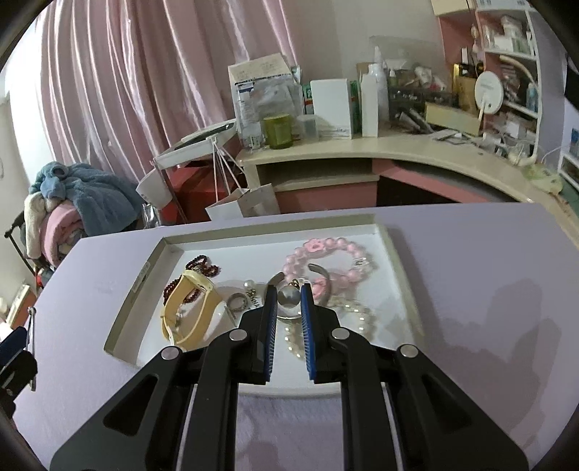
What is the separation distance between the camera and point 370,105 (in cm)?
54.4

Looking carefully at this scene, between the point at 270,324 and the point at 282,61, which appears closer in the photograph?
the point at 270,324

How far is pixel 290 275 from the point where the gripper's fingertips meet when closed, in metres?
0.096

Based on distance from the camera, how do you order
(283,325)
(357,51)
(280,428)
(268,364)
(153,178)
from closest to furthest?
(268,364), (280,428), (283,325), (153,178), (357,51)

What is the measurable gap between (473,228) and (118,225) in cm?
122.2

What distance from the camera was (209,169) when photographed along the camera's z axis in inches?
29.04

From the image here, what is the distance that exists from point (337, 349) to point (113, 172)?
141.5cm

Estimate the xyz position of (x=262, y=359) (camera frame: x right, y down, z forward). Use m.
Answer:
(-0.009, 0.043, 0.069)

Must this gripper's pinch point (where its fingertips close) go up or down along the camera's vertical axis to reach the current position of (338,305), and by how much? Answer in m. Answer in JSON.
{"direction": "down", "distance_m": 0.027}

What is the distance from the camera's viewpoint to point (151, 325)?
0.206m

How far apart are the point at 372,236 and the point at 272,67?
669 mm

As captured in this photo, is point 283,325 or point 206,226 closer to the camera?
point 283,325

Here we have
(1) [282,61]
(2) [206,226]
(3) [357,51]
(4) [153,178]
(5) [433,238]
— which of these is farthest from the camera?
(3) [357,51]

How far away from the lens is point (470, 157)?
0.440 meters

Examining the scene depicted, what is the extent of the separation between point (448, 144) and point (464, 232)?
0.475 metres

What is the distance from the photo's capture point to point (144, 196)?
0.546 meters

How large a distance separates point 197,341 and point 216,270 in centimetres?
9.7

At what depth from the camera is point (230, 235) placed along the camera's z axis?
0.284 metres

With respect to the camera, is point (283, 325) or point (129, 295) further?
point (129, 295)

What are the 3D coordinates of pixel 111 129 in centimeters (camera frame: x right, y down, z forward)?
(-89.9, -53.5, 76.6)

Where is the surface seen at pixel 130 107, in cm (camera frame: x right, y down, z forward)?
(-73.5, -59.6, 71.2)

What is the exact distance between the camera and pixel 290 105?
0.578 m

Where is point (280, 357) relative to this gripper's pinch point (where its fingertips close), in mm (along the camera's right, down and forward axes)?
(-8, 65, 37)

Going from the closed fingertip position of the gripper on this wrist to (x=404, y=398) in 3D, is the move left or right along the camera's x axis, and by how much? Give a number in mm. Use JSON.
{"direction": "right", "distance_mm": 35}

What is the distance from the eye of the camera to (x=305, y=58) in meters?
0.687

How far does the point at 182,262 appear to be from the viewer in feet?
0.925

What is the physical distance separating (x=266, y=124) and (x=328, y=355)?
61.8 centimetres
